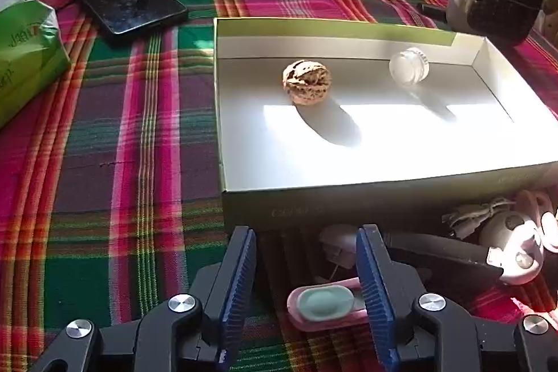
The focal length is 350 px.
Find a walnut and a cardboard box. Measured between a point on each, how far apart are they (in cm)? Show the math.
Walnut: at (306, 81), depth ~ 21.6 cm
Cardboard box: at (379, 150), depth ~ 21.6 cm
Offset in the image plane ~ 6.3 cm
Depth offset = 21.6 - 21.6 = 0.0 cm
Total distance = sqrt(offset in the image plane**2 + depth offset**2) = sqrt(6.3**2 + 0.0**2) = 6.3 cm
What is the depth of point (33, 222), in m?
0.14
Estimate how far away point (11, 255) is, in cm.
12.9
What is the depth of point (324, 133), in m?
0.22
